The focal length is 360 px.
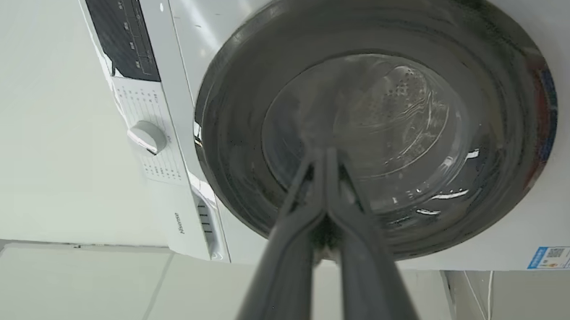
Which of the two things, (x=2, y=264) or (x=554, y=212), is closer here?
(x=554, y=212)

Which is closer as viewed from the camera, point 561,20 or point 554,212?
point 561,20

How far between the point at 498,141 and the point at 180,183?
49.6 cm

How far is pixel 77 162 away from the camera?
4.455ft

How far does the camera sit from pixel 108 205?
1.497 meters

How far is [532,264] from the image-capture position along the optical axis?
65.6 cm

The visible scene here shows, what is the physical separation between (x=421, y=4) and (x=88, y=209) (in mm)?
1537

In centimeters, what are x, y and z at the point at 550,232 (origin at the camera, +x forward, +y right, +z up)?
(59.6, 47.2, -13.2)

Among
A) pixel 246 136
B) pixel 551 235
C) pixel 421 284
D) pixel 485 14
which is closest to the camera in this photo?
pixel 485 14

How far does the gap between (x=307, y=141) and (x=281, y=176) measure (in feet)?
0.242

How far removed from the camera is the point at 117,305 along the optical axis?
138.6 cm

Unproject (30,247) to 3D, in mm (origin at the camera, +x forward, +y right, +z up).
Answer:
(1667, -1109, -380)

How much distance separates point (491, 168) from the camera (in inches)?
18.90

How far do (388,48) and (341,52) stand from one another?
0.183 feet

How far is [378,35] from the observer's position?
1.283 ft

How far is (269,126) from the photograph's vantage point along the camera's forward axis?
51.8 cm

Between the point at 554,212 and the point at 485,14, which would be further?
the point at 554,212

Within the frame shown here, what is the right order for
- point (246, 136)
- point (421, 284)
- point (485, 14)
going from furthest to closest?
point (421, 284)
point (246, 136)
point (485, 14)

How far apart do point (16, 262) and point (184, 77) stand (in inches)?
62.22

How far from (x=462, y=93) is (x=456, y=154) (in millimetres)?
123

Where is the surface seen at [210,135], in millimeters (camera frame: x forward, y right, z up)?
(490, -100, 34)

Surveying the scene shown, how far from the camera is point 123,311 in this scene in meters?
1.358

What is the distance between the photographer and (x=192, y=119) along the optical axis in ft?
1.767
